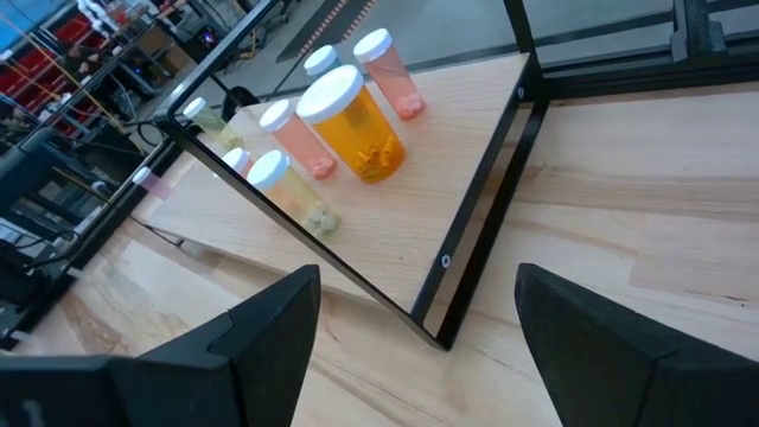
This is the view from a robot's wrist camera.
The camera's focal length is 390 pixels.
Next: overall length of the pink bottle near (375, 52). Measure in m. Roughly is fine.
Answer: around 0.06 meters
How wide is the pink bottle near (375, 52), so I know how far to open the claw? Measure in m. Roughly is fine.
Answer: around 0.02 meters
Please determine how far apart the pink bottle near (375, 52) and the white cap near (330, 94) are. Measure in m. Roughly is fine.
Answer: around 0.05 meters
